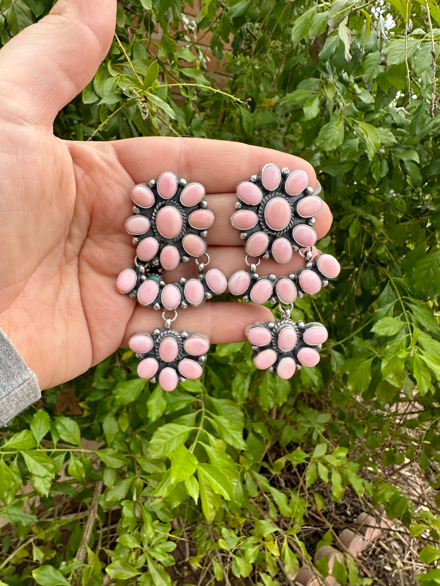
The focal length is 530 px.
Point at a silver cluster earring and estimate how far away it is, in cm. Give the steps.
Pixel: (165, 248)
Edges: (167, 171), (169, 389)
Size in pixels = √((169 - 167)² + (389 - 171)²) = 218 px
Physical size ≈ 8.2 cm
Distance = focal length · physical size / size in pixels = 530 · 8.2 / 218 = 19.9 cm
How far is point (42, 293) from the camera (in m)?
0.197
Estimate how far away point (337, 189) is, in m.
0.252
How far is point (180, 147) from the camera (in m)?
0.197
